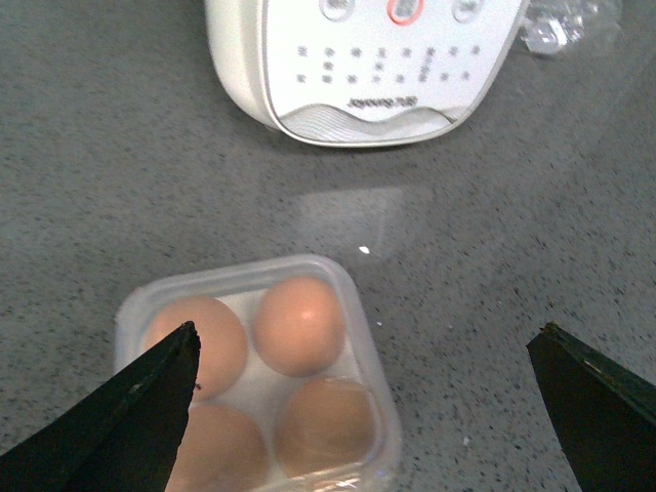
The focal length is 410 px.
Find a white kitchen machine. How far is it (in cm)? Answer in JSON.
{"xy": [333, 72], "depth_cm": 23.5}
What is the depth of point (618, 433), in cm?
7.5
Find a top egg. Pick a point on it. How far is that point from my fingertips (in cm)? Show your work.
Where the fingertips would meet: pixel (363, 338), depth ≈ 10.2 cm
Top egg: pixel (299, 320), depth ≈ 16.7 cm
Forward = object depth - fingertip depth = 16.7 - 10.2 = 6.5 cm
Right of the fingertips ≈ -2.0 cm
Down from the fingertips ≈ 0.6 cm
Straight-line distance = sqrt(forward^2 + right^2 + down^2) = sqrt(6.5^2 + (-2.0)^2 + 0.6^2) = 6.8 cm
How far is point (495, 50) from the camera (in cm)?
24.7
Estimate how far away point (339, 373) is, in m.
0.182
